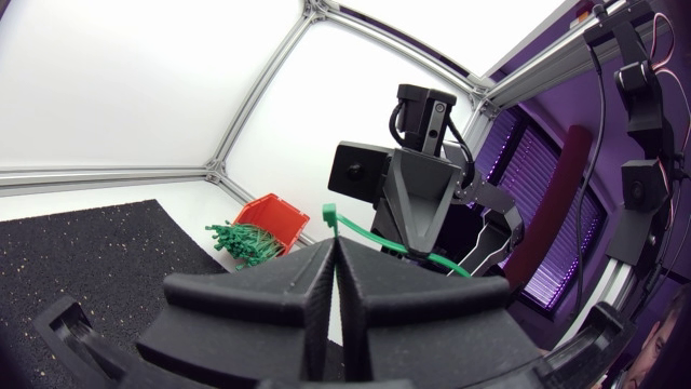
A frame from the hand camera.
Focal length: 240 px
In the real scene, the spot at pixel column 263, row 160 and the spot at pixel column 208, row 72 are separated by 14.5 inches, point to point.
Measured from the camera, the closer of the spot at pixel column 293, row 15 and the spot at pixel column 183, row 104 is the spot at pixel column 183, row 104.
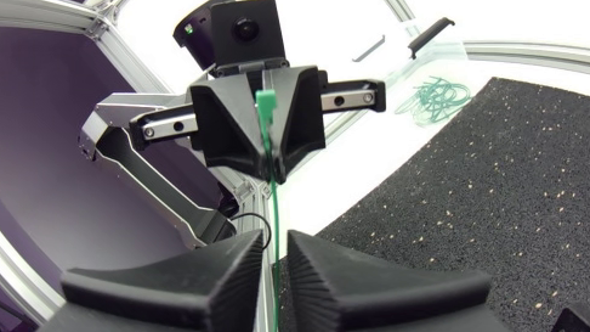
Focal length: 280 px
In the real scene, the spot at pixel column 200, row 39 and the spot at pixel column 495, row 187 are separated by 14.8 inches, point to point.
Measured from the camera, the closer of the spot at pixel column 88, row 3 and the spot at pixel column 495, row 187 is the spot at pixel column 495, row 187.
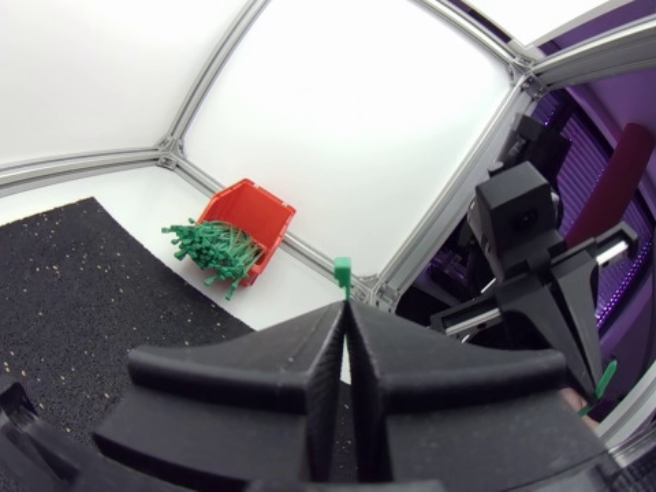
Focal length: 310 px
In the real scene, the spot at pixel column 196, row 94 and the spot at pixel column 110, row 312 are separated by 25.1 inches, point to point.
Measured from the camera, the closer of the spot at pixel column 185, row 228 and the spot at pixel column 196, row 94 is the spot at pixel column 185, row 228.
